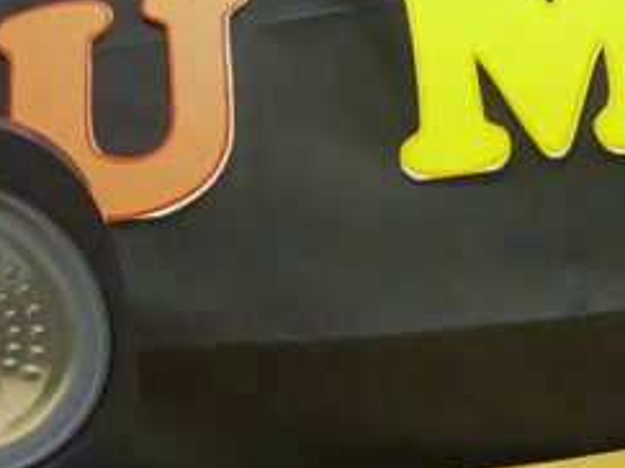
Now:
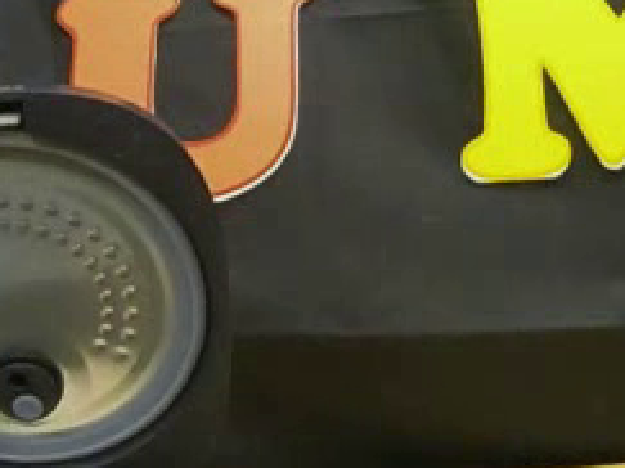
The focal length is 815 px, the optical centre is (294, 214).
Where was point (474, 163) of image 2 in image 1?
[413, 160]
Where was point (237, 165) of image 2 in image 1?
[177, 178]
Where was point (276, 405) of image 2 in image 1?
[233, 414]
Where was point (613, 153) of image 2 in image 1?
[553, 141]
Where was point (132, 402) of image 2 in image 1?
[47, 420]
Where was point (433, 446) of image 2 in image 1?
[395, 448]
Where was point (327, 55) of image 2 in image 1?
[260, 61]
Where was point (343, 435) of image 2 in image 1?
[304, 443]
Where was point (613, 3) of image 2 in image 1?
out of view
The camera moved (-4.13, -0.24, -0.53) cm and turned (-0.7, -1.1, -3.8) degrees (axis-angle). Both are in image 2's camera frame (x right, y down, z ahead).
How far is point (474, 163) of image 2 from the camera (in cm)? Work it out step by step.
In image 1: (413, 160)
Lens distortion: too large to triangulate
Depth by eye ~ 76.8 cm
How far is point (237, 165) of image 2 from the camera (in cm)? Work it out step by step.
In image 1: (177, 178)
Lens distortion: small
With the camera's turn undone = (177, 178) rotated by (0.7, 1.1, 3.8) degrees = (196, 161)
Shift in x = 196 - 237 = -41 px
Pixels from centre = 196 - 294 = -98 px
Depth = (focal length * move right - pixels from centre * move ahead) / shift = (815 * (-4.13) - (-98) * (-0.53)) / (-41) = (-3365.95 - 51.94) / (-41) = -3417.89 / (-41) = 83.4 cm
